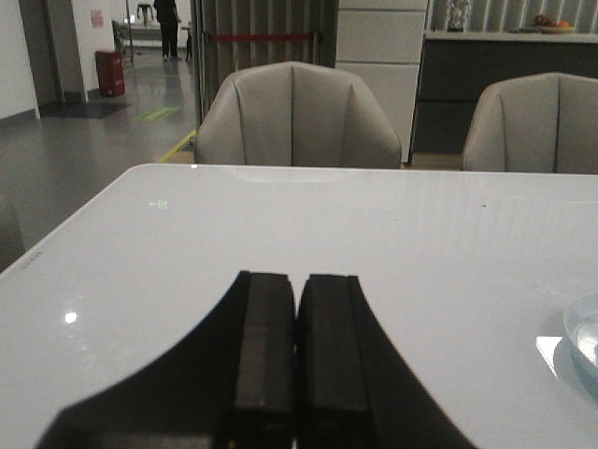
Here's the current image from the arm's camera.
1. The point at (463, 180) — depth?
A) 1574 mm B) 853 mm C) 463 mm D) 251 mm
B)
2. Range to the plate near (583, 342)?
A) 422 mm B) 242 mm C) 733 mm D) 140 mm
A)
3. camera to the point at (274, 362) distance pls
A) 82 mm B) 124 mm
A)
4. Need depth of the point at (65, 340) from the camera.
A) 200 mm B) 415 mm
B)
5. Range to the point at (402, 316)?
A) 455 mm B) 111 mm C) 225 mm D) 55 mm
A)
